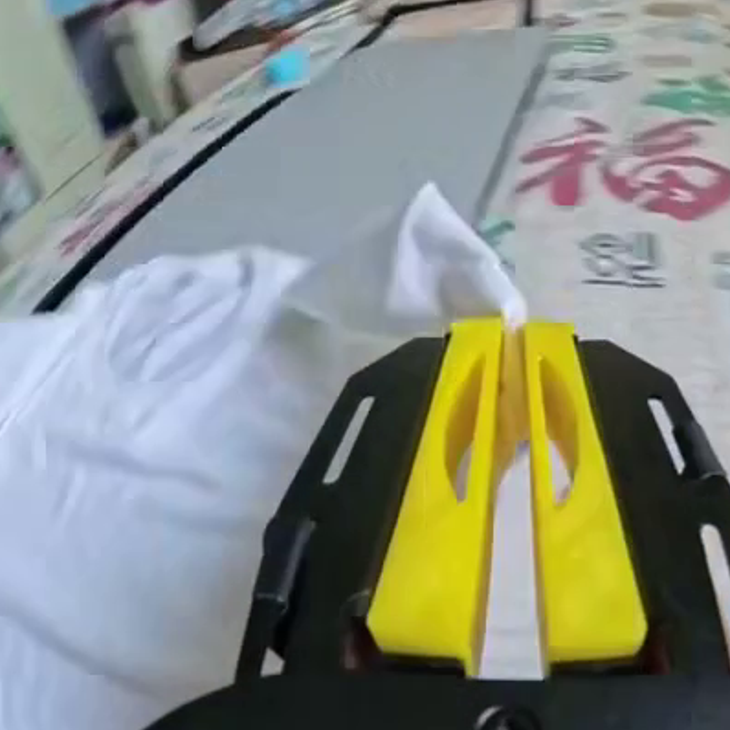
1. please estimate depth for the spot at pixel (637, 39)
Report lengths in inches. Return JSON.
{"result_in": 28}
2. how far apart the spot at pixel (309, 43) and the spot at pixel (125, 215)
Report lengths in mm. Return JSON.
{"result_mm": 891}
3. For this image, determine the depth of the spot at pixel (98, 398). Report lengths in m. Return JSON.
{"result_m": 0.41}
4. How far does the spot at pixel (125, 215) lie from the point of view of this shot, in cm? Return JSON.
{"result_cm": 75}
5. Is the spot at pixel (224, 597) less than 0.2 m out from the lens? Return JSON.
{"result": false}
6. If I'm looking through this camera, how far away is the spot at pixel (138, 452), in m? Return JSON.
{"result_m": 0.36}
